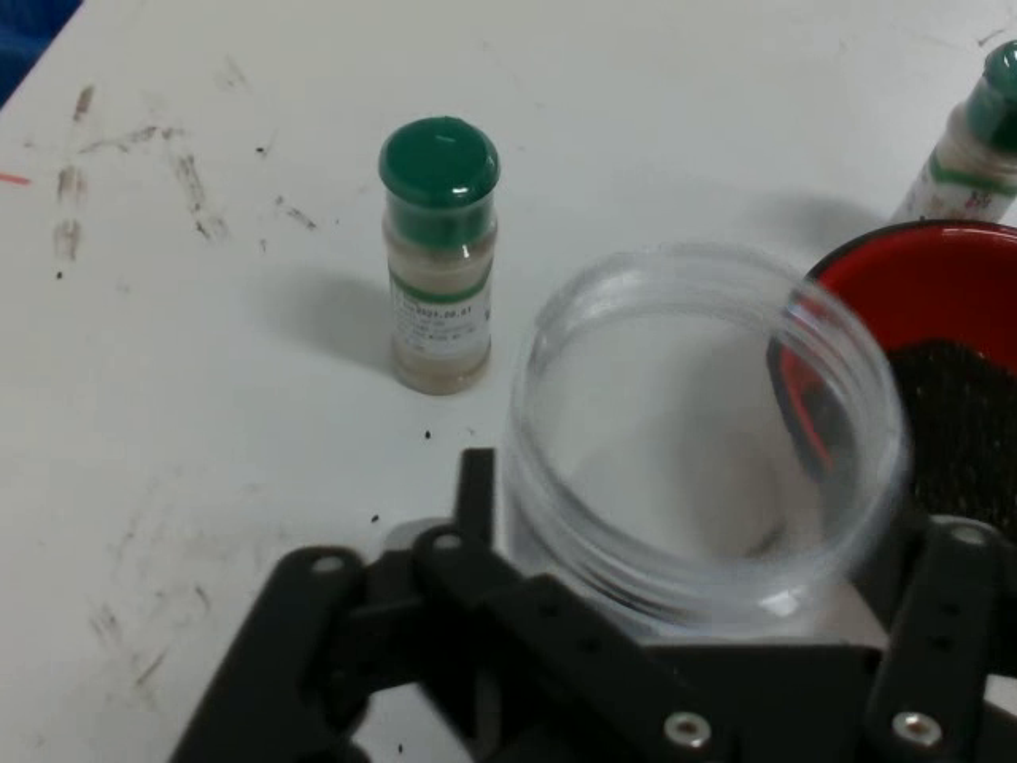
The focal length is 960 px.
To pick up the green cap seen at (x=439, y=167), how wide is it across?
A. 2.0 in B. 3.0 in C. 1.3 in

C

